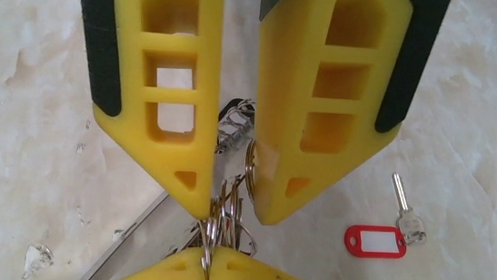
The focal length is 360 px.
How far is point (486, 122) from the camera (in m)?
0.333
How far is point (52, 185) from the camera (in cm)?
20.0
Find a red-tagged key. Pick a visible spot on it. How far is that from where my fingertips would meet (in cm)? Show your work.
Where the fingertips would meet: at (208, 267), depth ~ 9.3 cm
Red-tagged key: at (366, 241), depth ~ 24.7 cm
Forward = object depth - fingertip depth = 24.7 - 9.3 = 15.4 cm
Right of the fingertips ~ 11.1 cm
Down from the fingertips ~ 4.1 cm
Straight-line distance = sqrt(forward**2 + right**2 + down**2) = sqrt(15.4**2 + 11.1**2 + 4.1**2) = 19.4 cm
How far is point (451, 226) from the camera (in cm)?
27.6
